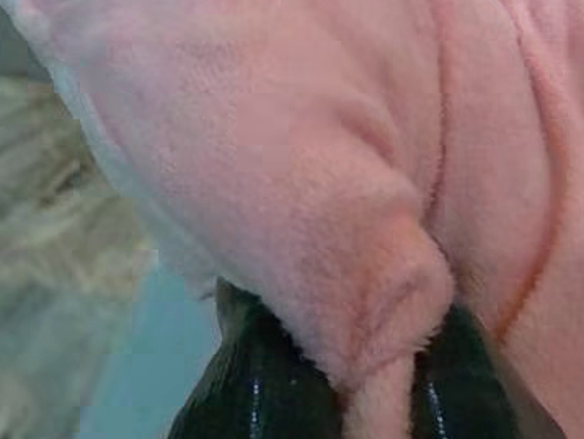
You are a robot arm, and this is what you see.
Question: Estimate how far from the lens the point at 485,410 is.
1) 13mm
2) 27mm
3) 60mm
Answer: 3) 60mm

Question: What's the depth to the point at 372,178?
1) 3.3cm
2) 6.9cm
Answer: 2) 6.9cm

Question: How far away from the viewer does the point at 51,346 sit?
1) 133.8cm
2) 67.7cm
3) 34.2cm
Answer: 2) 67.7cm

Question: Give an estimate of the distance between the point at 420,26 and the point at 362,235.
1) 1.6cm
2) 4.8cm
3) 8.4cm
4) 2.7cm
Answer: 2) 4.8cm

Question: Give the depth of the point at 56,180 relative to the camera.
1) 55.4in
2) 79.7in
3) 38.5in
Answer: 3) 38.5in

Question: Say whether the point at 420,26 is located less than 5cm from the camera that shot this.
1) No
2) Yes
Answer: 1) No

